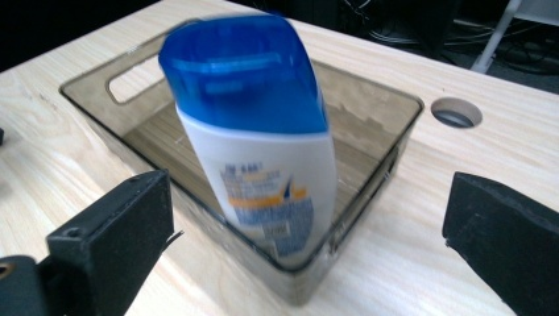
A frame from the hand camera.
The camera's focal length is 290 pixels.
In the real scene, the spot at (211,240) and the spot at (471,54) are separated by 173 cm, point to point.
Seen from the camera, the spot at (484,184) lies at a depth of 8 cm.
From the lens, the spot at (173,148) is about 29 cm away.
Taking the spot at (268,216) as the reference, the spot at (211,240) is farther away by 9 cm.
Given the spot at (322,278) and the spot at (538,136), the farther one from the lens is the spot at (538,136).
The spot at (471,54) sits 147 cm from the camera.
